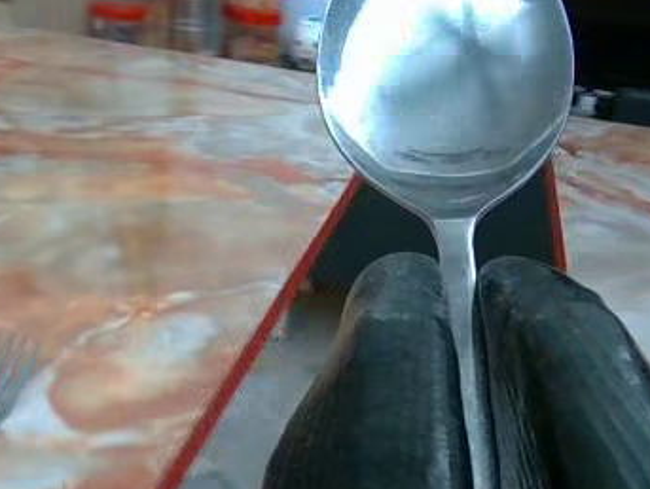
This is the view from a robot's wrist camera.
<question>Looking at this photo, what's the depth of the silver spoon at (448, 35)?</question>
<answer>12.5 cm</answer>
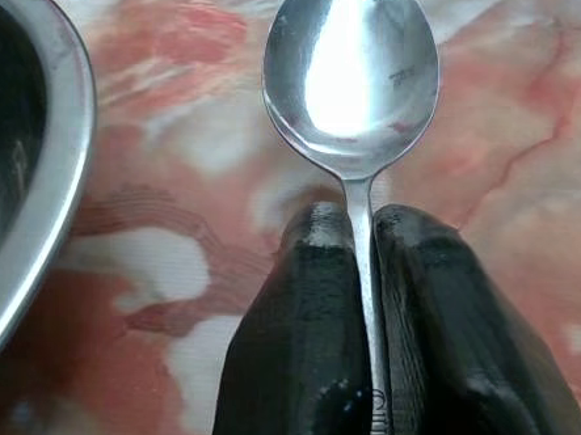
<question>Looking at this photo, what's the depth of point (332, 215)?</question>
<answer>9.4 cm</answer>
